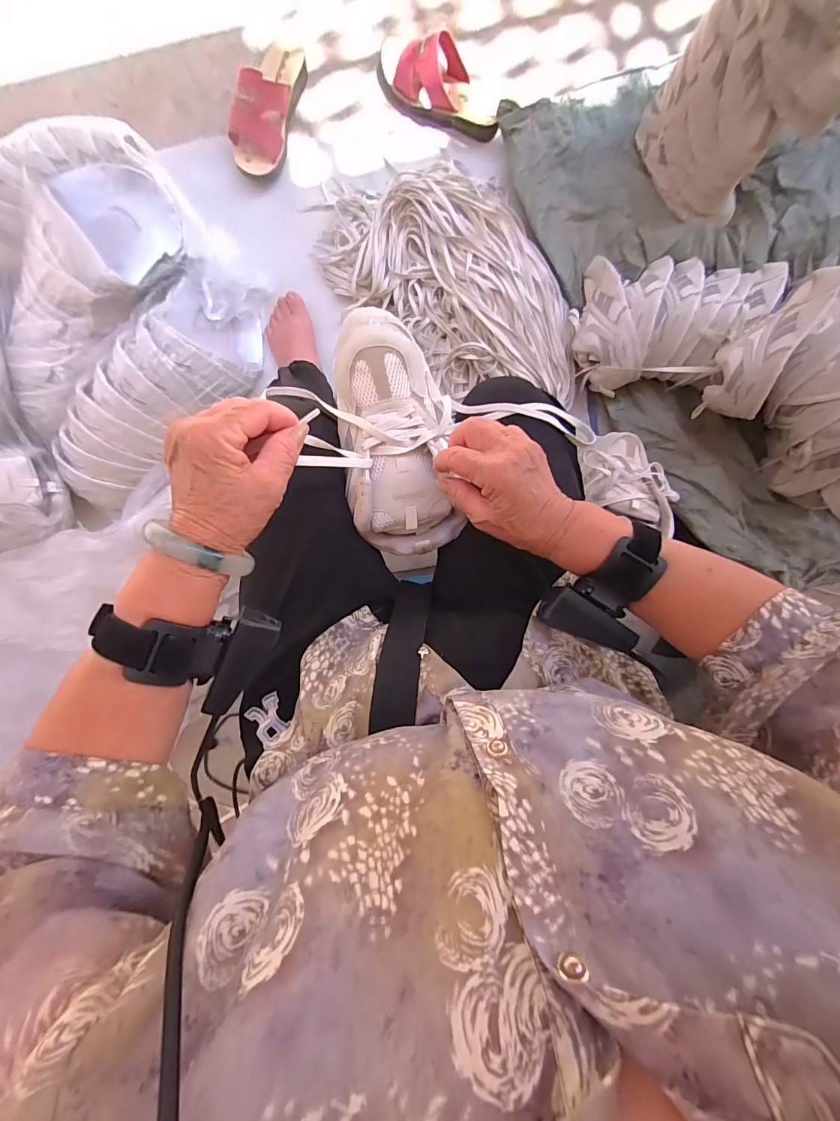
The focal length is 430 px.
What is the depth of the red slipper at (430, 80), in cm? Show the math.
Edges: (400, 37), (475, 140)
Real size across the line of sight ≈ 21.8 cm
Size in pixels = √((475 - 400)² + (140 - 37)²) = 127 px
Distance = focal length · real size / size in pixels = 430 · 21.8 / 127 = 73.8 cm
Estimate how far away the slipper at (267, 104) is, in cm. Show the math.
Edges: (281, 46), (244, 174)
Real size across the line of sight ≈ 22.6 cm
Size in pixels = √((281 - 244)² + (174 - 46)²) = 133 px
Distance = focal length · real size / size in pixels = 430 · 22.6 / 133 = 73.1 cm
